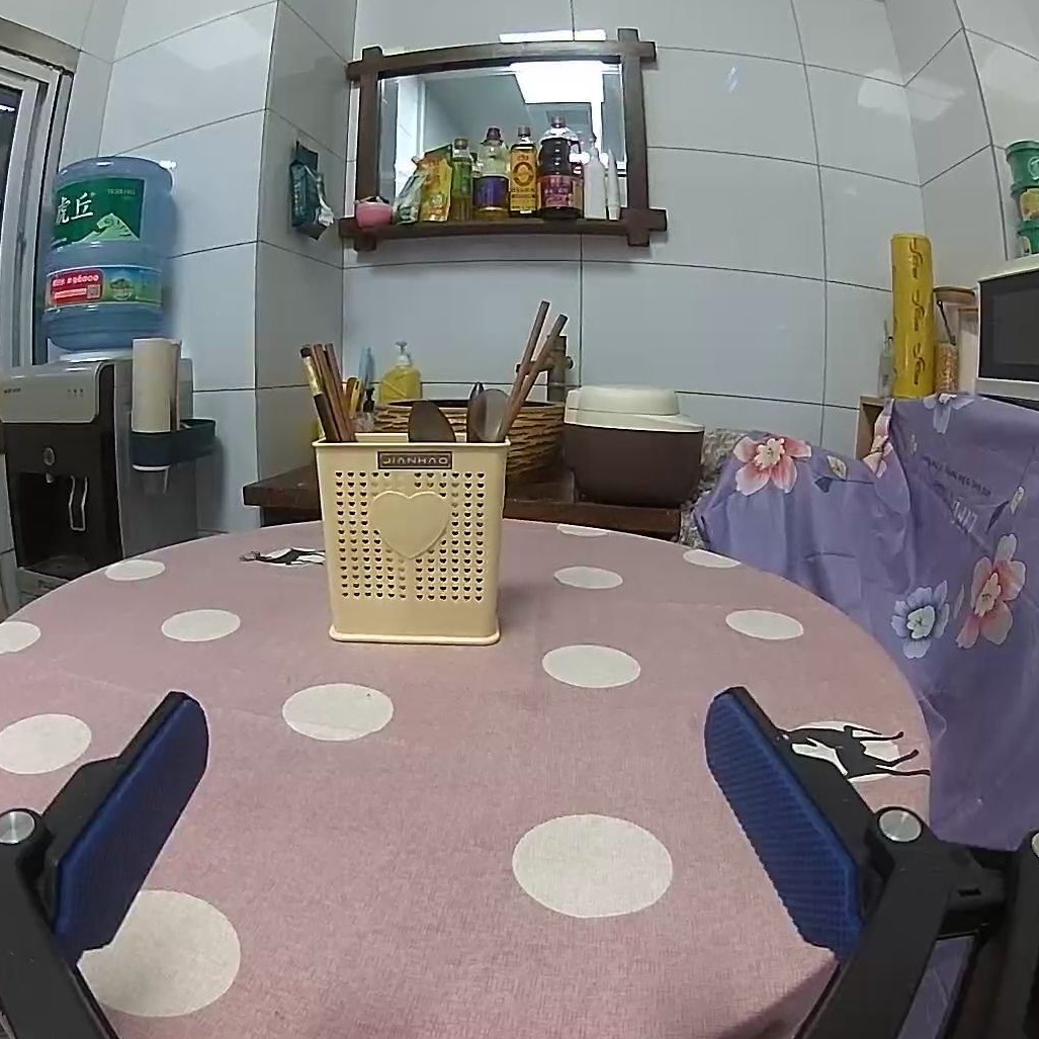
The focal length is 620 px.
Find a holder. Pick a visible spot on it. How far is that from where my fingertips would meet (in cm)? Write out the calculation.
Where the fingertips would meet: at (461, 689), depth ≈ 12.9 cm
Holder: at (412, 541), depth ≈ 45.8 cm
Forward = object depth - fingertip depth = 45.8 - 12.9 = 32.9 cm
Right of the fingertips ≈ -3.4 cm
Down from the fingertips ≈ -1.9 cm
Straight-line distance = √(forward² + right² + down²) = √(32.9² + (-3.4)² + (-1.9)²) = 33.1 cm
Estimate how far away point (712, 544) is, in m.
0.914
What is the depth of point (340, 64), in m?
1.289
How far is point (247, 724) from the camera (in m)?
0.354
